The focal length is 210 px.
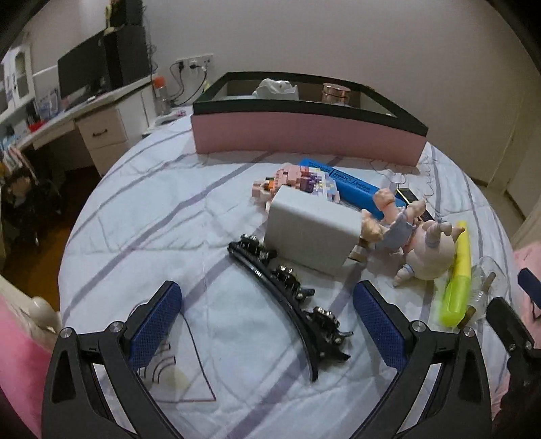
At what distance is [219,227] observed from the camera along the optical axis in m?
0.138

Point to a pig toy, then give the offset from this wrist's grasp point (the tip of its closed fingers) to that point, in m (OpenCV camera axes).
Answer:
(427, 260), offset (0.098, -0.012, -0.034)

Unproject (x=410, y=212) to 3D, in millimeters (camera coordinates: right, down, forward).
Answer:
(91, -6, 108)

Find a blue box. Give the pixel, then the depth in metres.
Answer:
(351, 185), 0.157 metres

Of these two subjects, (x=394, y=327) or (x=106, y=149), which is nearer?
(x=394, y=327)

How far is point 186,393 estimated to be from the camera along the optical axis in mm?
68

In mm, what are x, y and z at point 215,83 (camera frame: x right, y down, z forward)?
(-73, -203, 249)

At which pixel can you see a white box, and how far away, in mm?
[310,230], 103 mm

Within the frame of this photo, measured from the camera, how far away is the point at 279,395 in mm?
71

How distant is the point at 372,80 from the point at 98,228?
1.570 meters

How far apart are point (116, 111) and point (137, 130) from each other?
0.206 meters

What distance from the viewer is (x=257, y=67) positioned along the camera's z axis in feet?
3.290

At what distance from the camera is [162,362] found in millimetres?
77

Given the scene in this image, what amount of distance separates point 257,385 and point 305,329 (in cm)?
3.6

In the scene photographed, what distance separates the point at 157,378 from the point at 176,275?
62 millimetres

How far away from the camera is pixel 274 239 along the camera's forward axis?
116mm

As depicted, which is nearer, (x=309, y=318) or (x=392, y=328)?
(x=392, y=328)

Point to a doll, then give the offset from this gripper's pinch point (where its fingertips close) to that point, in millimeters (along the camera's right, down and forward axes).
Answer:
(388,222), offset (77, -34, -18)

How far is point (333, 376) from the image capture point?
2.99 inches

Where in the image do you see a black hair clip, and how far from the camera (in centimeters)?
(287, 301), 9.8 centimeters

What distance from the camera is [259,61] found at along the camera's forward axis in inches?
38.26

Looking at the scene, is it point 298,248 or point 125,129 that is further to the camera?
point 125,129

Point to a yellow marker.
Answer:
(458, 280)
